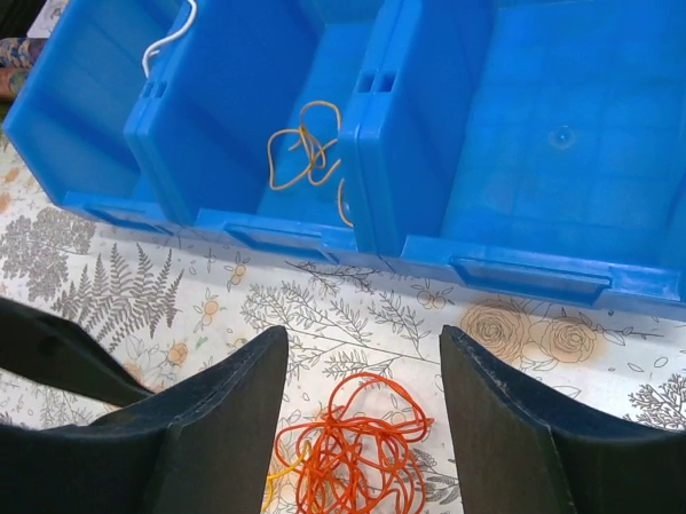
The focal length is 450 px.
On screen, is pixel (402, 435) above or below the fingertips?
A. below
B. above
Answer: A
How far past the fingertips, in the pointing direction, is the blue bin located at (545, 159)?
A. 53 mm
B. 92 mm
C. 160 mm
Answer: C
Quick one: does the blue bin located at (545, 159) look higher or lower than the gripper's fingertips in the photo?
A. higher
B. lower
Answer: A
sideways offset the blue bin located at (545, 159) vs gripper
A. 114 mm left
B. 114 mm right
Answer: B
